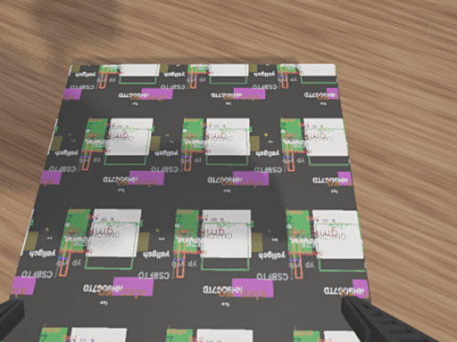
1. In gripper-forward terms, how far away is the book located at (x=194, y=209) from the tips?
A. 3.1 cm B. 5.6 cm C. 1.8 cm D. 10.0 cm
B.
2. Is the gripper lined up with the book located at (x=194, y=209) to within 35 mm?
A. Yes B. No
A.
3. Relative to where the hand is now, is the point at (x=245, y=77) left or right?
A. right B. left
A.
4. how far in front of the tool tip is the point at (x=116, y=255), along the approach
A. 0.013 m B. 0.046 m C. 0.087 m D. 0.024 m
B.
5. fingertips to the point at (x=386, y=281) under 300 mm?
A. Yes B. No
A.
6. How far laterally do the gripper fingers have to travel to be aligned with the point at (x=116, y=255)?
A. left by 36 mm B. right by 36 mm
A.
